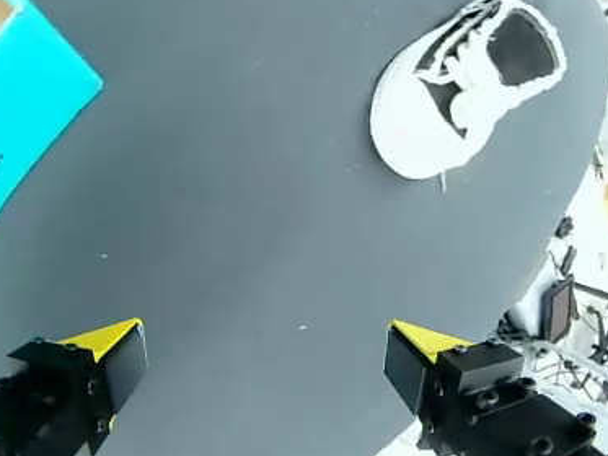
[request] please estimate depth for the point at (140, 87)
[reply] 23.6 centimeters.
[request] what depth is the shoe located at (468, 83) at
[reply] 23.1 centimeters.
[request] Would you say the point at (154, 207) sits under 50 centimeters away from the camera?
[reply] Yes.
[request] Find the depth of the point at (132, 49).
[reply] 22.9 centimeters.
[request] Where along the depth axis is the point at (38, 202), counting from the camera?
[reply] 22.6 centimeters.
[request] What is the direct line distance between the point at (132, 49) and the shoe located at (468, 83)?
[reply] 27.2 centimeters.
